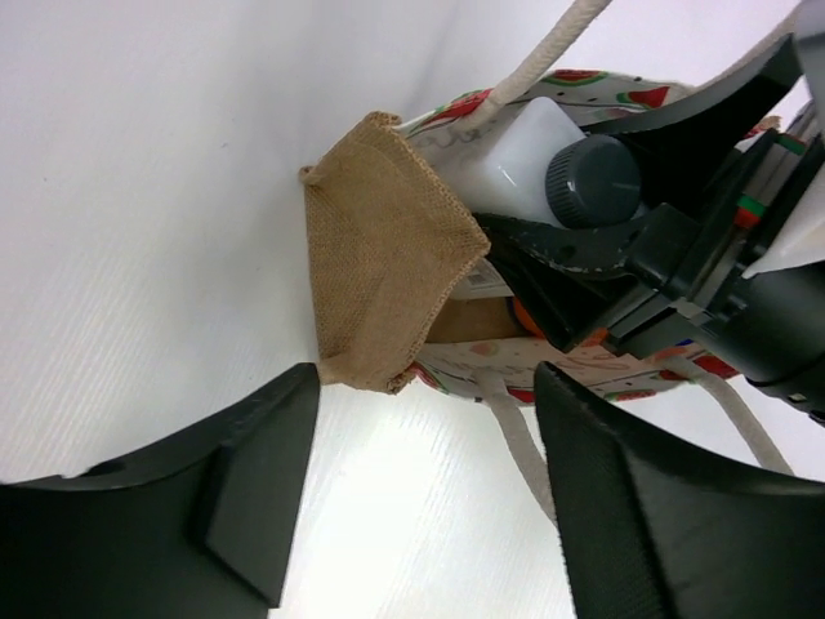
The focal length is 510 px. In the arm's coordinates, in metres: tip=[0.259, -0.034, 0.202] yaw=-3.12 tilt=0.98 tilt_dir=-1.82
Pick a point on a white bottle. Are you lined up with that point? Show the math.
White bottle: pixel (496, 170)
Where the gripper would land if it went straight down: (382, 367)
Error right in the image ≈ 0.042 m
Error up in the image ≈ 0.075 m
Image right, in the arm's axes = (cos(yaw), sin(yaw)) = (cos(-3.12), sin(-3.12)) = (-1.000, -0.022)
Image up, in the arm's axes = (-sin(yaw), cos(yaw)) = (0.022, -1.000)
Move = error right * image right + error up * image up = 0.042 * (-1.000, -0.022) + 0.075 * (0.022, -1.000) = (-0.040, -0.076) m
New position = tip + move = (0.259, -0.034) + (-0.040, -0.076) = (0.219, -0.110) m
Length of the move = sqrt((-0.040)^2 + (-0.076)^2) = 0.086 m
Lined up (within 0.02 m)? 0.086 >= 0.02, so no
